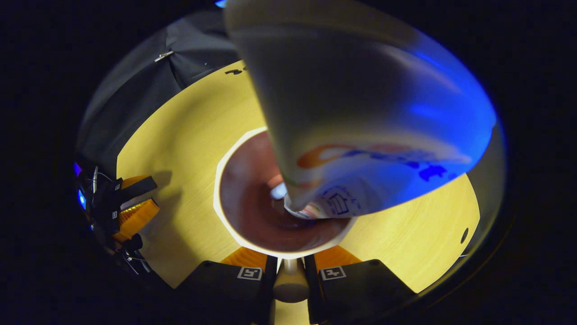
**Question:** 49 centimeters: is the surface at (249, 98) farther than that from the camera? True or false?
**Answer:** False.

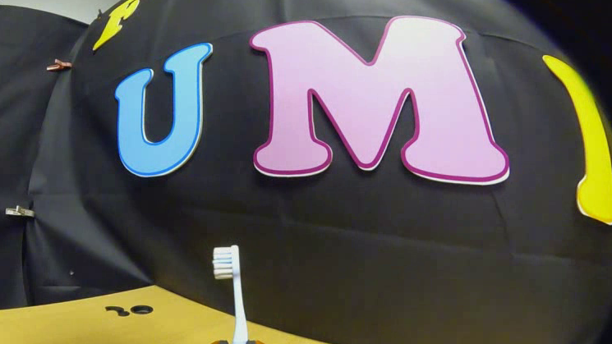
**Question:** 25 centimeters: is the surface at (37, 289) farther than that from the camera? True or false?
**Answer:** True.

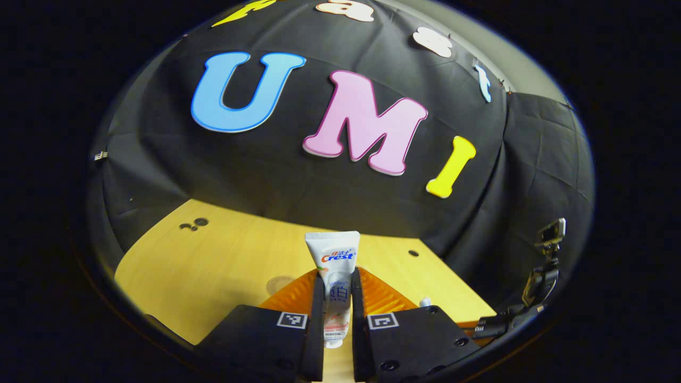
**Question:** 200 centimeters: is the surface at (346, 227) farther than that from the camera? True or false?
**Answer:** False.

